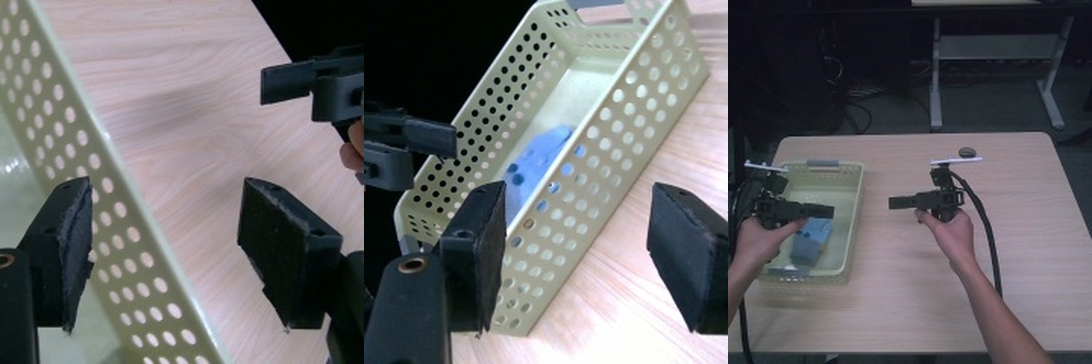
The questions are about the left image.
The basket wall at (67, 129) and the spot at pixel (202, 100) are 23.2 centimeters apart.
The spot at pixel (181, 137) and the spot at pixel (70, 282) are 27.6 centimeters apart.
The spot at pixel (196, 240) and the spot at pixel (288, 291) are 22.2 centimeters apart.
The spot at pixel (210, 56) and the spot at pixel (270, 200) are 39.0 centimeters apart.
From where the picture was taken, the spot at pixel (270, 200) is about 8.8 centimeters away.
